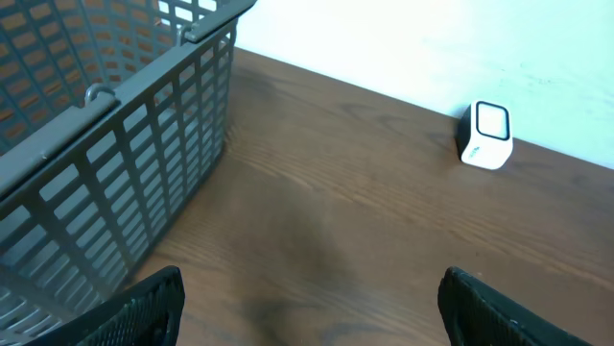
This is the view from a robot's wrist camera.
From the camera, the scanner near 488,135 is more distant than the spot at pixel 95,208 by 14 in.
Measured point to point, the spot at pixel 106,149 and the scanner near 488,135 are 25 in apart.
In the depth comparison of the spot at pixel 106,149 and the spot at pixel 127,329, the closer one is the spot at pixel 127,329.
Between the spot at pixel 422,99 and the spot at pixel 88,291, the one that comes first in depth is the spot at pixel 88,291.
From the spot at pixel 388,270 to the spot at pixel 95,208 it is 15 in.
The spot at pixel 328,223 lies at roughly 19 in from the camera.
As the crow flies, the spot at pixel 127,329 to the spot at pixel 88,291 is 11 in.
